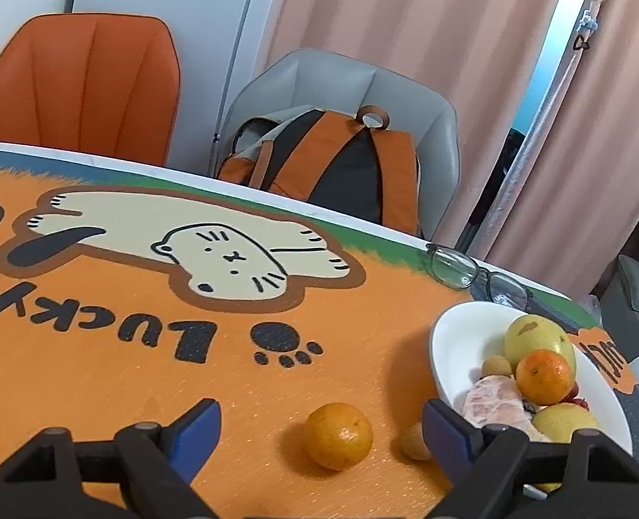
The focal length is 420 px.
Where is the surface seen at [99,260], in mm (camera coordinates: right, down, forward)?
(-182, -3, 313)

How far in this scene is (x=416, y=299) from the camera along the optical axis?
0.402 meters

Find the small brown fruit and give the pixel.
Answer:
(416, 442)

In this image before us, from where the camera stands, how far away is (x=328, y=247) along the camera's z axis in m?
0.433

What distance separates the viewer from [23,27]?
0.678 meters

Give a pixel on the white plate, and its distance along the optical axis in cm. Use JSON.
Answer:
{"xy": [451, 336], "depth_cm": 31.4}

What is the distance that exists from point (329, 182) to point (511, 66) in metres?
1.119

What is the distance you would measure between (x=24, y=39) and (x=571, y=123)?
1.800 meters

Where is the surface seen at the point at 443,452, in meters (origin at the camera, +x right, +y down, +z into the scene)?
(0.038, 0.058, 0.114)

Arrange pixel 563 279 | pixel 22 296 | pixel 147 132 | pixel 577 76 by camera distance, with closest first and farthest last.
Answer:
pixel 22 296 → pixel 147 132 → pixel 577 76 → pixel 563 279

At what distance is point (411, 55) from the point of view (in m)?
1.347

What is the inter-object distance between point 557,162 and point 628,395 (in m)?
1.373

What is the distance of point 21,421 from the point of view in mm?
180

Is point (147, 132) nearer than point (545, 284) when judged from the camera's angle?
Yes

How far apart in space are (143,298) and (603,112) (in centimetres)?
178.0

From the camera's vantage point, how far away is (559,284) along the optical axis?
1.827 meters

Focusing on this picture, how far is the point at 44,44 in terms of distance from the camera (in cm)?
71.8

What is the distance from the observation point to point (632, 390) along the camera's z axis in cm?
39.0

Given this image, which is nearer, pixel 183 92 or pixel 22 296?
pixel 22 296
